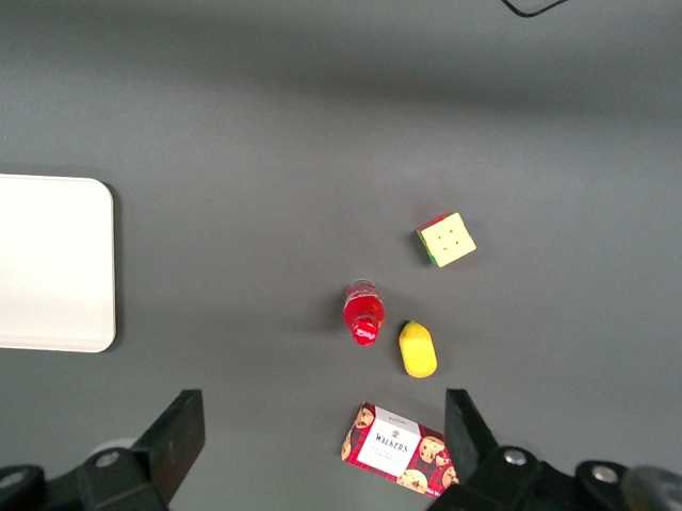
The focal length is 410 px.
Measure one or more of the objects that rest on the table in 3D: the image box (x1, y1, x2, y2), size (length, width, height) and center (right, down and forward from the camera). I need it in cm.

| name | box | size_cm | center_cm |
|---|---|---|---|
| red bottle | [343, 279, 385, 346] | [4.6, 4.0, 18.6] | [2.8, 6.0, 52.5] |
| yellow lemon | [399, 322, 437, 378] | [7.6, 4.6, 4.4] | [11.0, 13.7, 60.3] |

